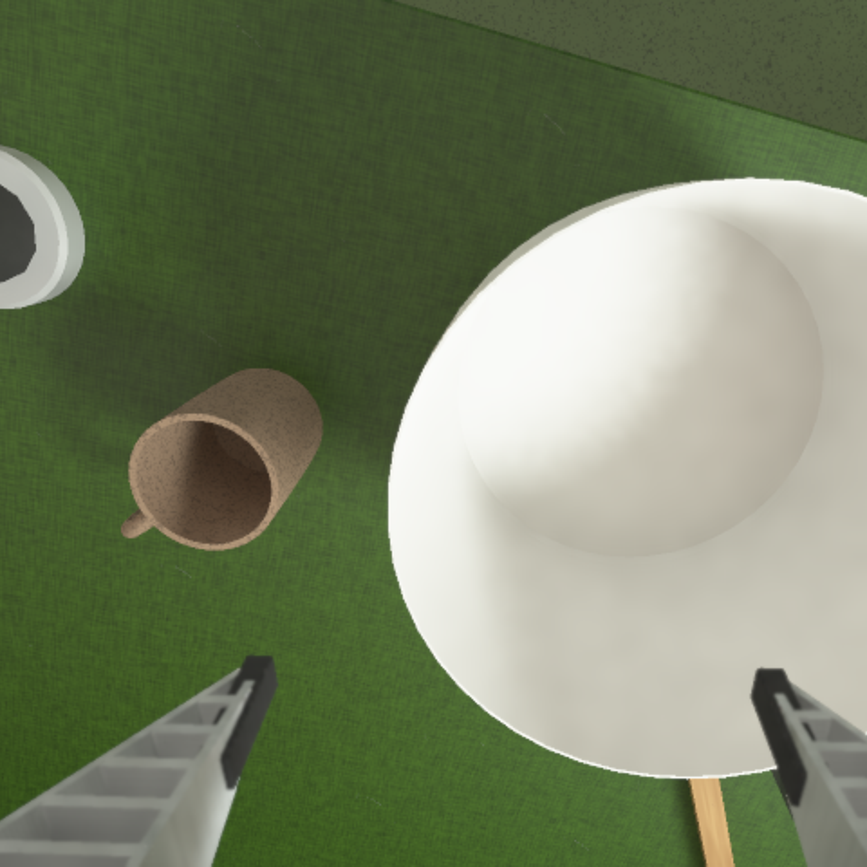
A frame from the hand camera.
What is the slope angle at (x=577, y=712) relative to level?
88°
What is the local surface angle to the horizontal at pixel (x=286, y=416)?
89°
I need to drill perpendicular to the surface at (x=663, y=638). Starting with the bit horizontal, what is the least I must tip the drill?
5°
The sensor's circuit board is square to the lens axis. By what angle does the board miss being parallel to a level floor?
21°
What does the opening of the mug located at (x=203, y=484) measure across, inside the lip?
0.07 m
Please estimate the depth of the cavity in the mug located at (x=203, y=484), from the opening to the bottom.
0.09 m
